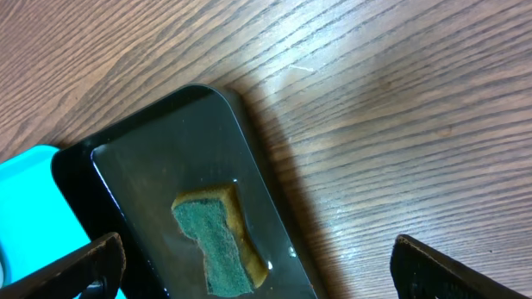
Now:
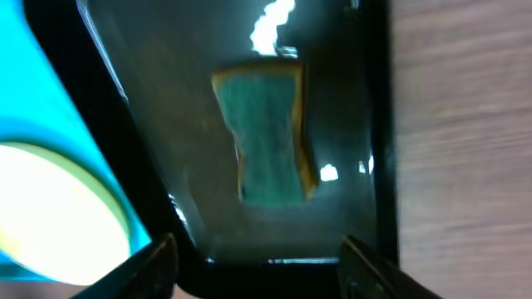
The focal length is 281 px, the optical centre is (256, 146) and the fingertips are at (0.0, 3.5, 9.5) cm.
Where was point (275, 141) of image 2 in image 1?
[219, 245]
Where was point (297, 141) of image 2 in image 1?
[239, 242]
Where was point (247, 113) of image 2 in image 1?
[196, 226]
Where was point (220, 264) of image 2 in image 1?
out of view
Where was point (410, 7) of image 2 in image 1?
[274, 147]
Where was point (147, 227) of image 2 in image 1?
out of view
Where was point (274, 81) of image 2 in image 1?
[208, 201]
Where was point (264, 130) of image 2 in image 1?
[209, 238]
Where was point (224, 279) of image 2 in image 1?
out of view
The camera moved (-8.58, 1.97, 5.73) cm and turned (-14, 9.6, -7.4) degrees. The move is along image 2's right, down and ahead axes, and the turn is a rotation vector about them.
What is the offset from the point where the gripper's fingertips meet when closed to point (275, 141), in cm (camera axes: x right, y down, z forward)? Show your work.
In image 1: (219, 245)
Lens distortion: small
Corrected for the turn = (219, 245) rotated by (14, -9.6, 7.4) degrees = (165, 167)
Parallax in x = 165 − 275 = -110 px
Pixels from centre = 165 − 256 = -91 px
Depth = (focal length × move right − pixels from centre × move ahead) ÷ parallax = (281 × (-8.58) − (-91) × 5.73) ÷ (-110) = (-2410.98 − (-521.43)) ÷ (-110) = -1889.55 ÷ (-110) = 17.2 cm
Right of the camera = (x − centre x) × depth ÷ focal length = (275 − 256) × 17.2 ÷ 281 = 1.2 cm
Down from the camera = (y − centre y) × depth ÷ focal length = (141 − 146) × 17.2 ÷ 281 = -0.3 cm
Offset = (right, down, depth) − fingertips = (1.2, -0.3, 17.2) − (0.0, 3.5, 9.5) = (1.2, -3.8, 7.7) cm
Between the fingers? no
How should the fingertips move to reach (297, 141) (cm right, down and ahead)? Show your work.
In image 1: (239, 242)
Lens distortion: small
Corrected for the turn = (239, 242) rotated by (14, -9.6, 7.4) degrees = (185, 166)
Parallax in x = 185 − 297 = -112 px
Pixels from centre = 185 − 256 = -71 px
Depth = (focal length × move right − pixels from centre × move ahead) ÷ parallax = (281 × (-8.58) − (-71) × 5.73) ÷ (-112) = (-2410.98 − (-406.83)) ÷ (-112) = -2004.15 ÷ (-112) = 17.9 cm
Right of the camera = (x − centre x) × depth ÷ focal length = (297 − 256) × 17.9 ÷ 281 = 2.6 cm
Down from the camera = (y − centre y) × depth ÷ focal length = (141 − 146) × 17.9 ÷ 281 = -0.3 cm
Offset = (right, down, depth) − fingertips = (2.6, -0.3, 17.9) − (0.0, 3.5, 9.5) = (2.6, -3.8, 8.4) cm
Between the fingers? no
